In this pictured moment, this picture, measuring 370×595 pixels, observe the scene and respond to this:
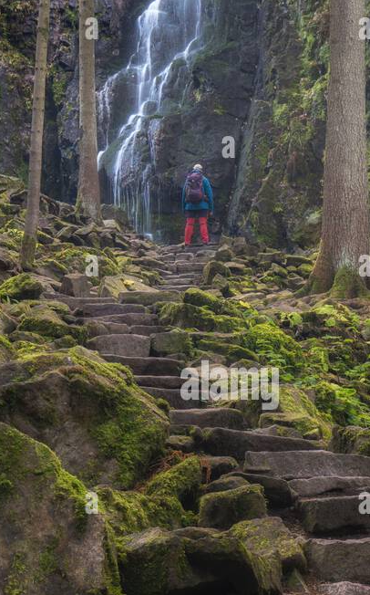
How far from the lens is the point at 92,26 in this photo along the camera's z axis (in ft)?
62.3

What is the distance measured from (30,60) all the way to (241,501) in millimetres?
24586

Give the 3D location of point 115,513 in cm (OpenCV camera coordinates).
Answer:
(-38, 117, 448)

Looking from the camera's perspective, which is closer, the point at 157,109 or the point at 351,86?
the point at 351,86

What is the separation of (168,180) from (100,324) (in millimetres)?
18501

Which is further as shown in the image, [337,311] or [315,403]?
[337,311]

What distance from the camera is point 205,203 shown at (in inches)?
705

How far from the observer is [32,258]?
12283 millimetres

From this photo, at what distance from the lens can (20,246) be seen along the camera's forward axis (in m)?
12.9

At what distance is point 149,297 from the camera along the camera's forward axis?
1165 centimetres

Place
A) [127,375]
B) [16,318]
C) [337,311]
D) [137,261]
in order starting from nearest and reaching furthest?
[127,375] → [16,318] → [337,311] → [137,261]

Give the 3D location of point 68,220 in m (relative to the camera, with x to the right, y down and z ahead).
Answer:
(-2.35, -1.51, 17.60)

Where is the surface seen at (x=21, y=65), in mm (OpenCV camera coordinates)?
(-4931, -6915, 27137)

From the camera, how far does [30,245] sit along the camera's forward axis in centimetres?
1222

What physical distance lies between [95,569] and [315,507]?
2.34 m

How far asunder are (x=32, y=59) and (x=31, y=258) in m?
17.0

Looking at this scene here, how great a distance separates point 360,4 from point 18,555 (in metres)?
12.5

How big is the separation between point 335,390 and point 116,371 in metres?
3.80

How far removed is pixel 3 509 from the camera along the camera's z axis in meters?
3.89

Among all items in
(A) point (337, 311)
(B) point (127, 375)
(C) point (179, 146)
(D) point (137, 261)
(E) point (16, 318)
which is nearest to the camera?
(B) point (127, 375)

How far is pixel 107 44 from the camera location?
104 ft

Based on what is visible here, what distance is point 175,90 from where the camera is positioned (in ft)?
94.9

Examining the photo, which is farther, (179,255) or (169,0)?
(169,0)
